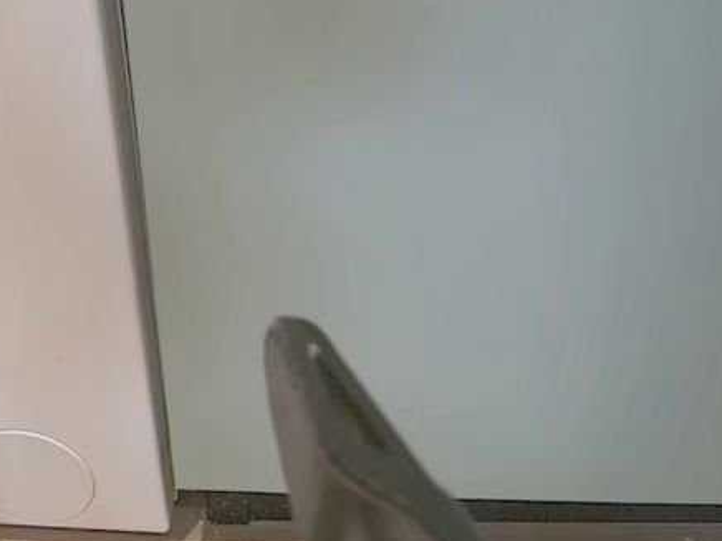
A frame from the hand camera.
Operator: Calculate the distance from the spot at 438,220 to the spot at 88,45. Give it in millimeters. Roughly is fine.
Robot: Straight line: 231 millimetres.
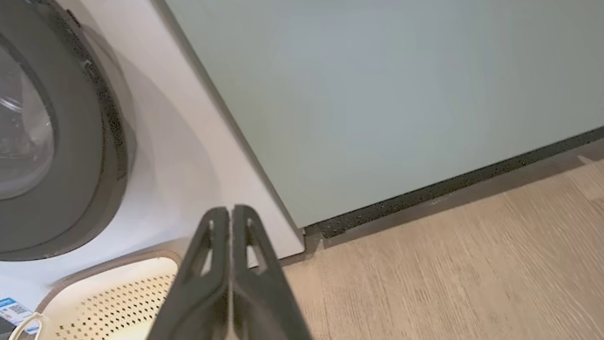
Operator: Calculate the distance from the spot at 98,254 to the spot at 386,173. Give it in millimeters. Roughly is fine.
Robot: Straight line: 455 millimetres.
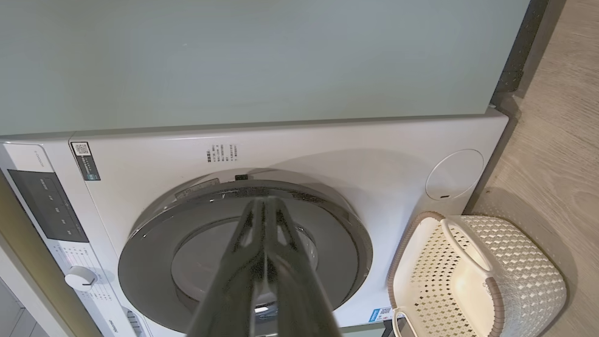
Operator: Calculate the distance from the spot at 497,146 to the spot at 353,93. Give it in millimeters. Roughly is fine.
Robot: Straight line: 327 millimetres.
